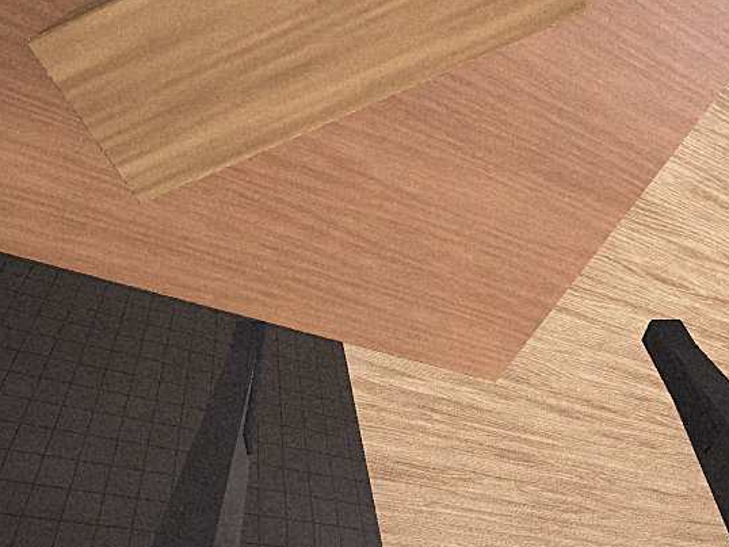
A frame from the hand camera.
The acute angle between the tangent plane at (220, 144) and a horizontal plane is 0°.
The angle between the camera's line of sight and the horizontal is 53°.
